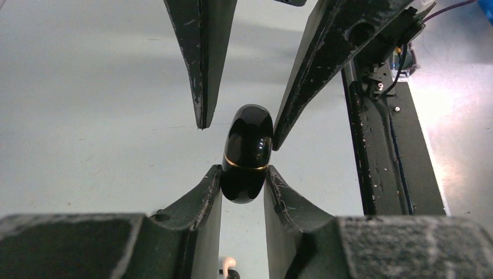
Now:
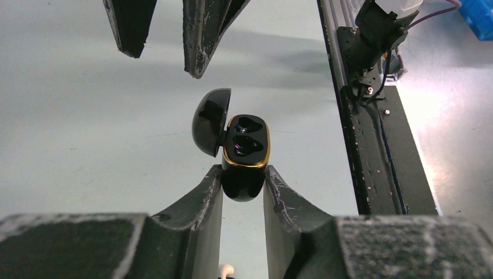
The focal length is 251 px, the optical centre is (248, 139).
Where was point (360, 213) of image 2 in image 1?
[364, 213]
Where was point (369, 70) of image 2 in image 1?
[380, 65]
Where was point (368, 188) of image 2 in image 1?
[375, 186]
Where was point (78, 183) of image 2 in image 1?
[86, 173]
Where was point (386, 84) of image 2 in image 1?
[398, 80]
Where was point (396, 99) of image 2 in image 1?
[407, 96]
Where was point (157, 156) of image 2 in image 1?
[163, 148]
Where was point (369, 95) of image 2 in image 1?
[379, 91]
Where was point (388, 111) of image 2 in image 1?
[398, 108]
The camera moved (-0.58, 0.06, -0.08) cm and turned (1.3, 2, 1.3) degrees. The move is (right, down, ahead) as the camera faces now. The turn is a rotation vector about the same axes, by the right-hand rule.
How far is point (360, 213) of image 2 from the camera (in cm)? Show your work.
In image 1: (364, 213)
Lens distortion: small
With the camera's turn undone = (364, 213) rotated by (-1.3, -2, -1.3) degrees = (356, 215)
Disparity in x = 356 - 360 = -4 px, too small to triangulate
Depth by eye ≈ 41.7 cm
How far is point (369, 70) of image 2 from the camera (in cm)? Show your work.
In image 1: (380, 65)
Lens distortion: small
With the camera's turn undone = (380, 65) rotated by (-1.3, -2, -1.3) degrees = (367, 70)
Disparity in x = 367 - 369 = -2 px, too small to triangulate
Depth by eye ≈ 52.6 cm
